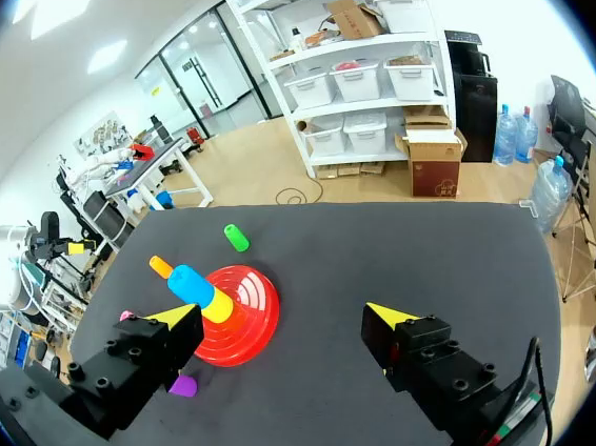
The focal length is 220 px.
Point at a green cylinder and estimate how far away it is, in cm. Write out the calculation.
Position in the image: (237, 239)
Edges: (227, 225), (245, 249)
Size in pixels = sqrt((245 - 227)^2 + (249 - 225)^2) = 30 px
True size: about 5.8 cm
Distance from the camera = focal length * true size / size in pixels = 220 * 5.8 / 30 = 42.5 cm
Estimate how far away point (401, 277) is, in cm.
27.2
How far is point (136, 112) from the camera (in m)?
3.463
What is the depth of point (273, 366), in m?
0.254
